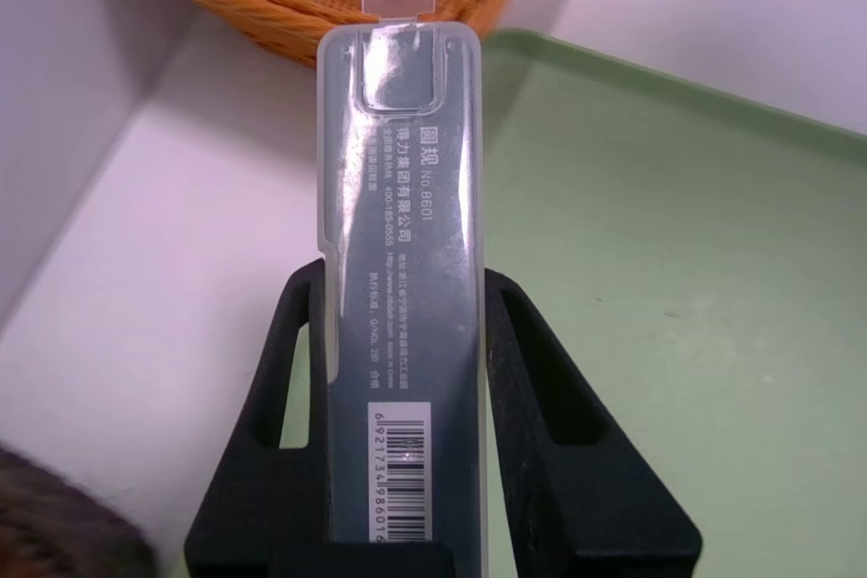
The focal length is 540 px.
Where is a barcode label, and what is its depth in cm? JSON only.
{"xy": [398, 418], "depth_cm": 14.9}
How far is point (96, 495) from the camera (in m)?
0.283
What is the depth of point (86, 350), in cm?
30.6
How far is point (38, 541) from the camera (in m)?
0.171
